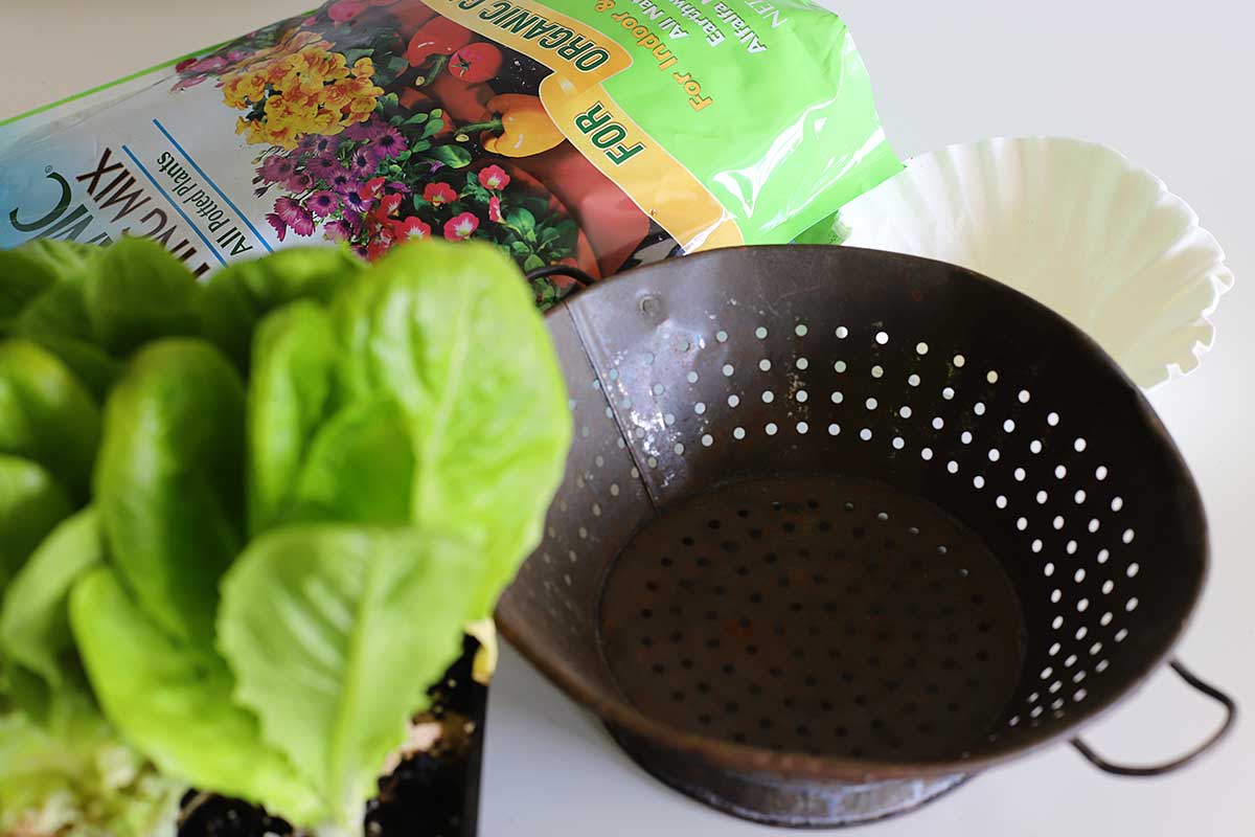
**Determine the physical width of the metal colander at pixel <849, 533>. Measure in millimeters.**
For the metal colander at pixel <849, 533>, the width is 241 millimeters.

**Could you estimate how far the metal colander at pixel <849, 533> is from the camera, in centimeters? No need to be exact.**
The estimated depth of the metal colander at pixel <849, 533> from the camera is 66 centimeters.

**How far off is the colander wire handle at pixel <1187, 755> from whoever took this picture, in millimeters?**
The estimated depth of the colander wire handle at pixel <1187, 755> from the camera is 527 millimeters.

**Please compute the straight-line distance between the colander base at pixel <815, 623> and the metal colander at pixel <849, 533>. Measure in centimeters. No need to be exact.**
The colander base at pixel <815, 623> and the metal colander at pixel <849, 533> are 5 centimeters apart.

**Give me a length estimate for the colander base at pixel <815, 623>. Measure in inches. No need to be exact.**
Judging from the image, the colander base at pixel <815, 623> is about 6 inches long.

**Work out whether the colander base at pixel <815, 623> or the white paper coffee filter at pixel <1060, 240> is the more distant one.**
Of the colander base at pixel <815, 623> and the white paper coffee filter at pixel <1060, 240>, the one sitting further away is the white paper coffee filter.

